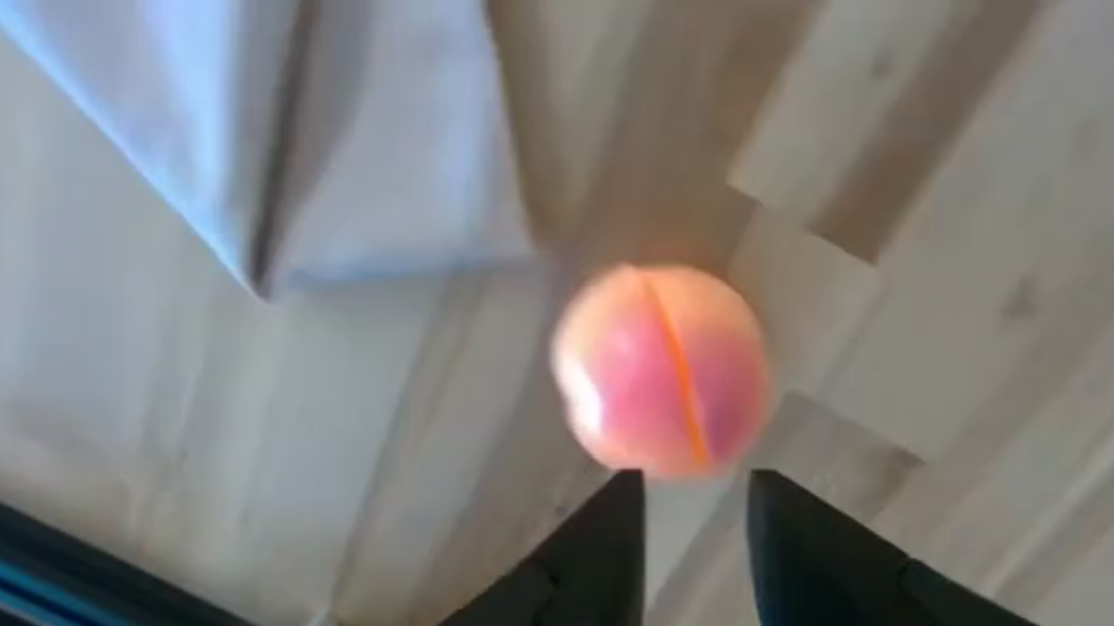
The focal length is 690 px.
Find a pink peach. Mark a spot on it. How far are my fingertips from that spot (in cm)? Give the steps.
Where the fingertips would meet: at (710, 509), depth ≈ 11.0 cm
Pink peach: at (660, 395), depth ≈ 15.6 cm
Ahead = object depth − fingertip depth = 15.6 − 11.0 = 4.6 cm
Right of the fingertips ≈ -0.7 cm
Down from the fingertips ≈ -1.8 cm
Distance = √(ahead² + right² + down²) = √(4.6² + (-0.7)² + (-1.8)²) = 5.0 cm
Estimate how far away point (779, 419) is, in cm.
19.9
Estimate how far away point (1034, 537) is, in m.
0.202
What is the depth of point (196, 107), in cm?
17.0
